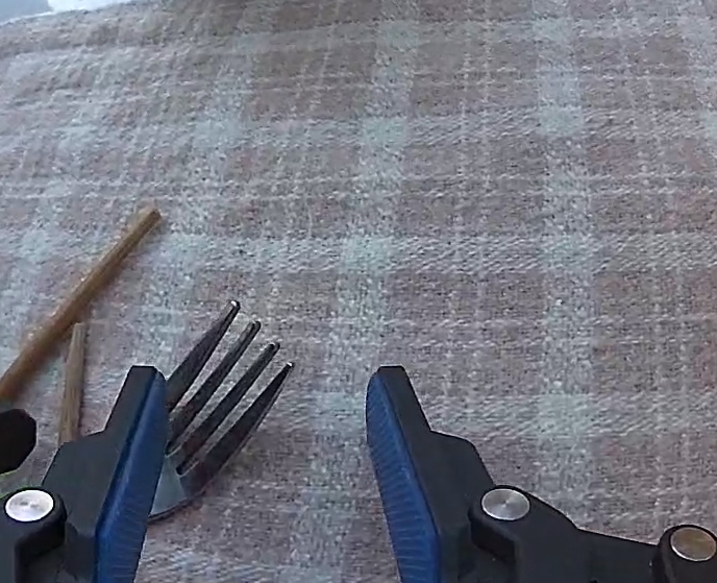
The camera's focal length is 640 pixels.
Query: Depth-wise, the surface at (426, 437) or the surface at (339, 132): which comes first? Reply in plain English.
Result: The surface at (426, 437), I think.
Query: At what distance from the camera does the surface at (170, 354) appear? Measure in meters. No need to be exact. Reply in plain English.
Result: Estimated at 0.15 m.
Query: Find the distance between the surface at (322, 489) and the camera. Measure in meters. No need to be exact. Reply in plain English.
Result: 0.13 m from the camera.
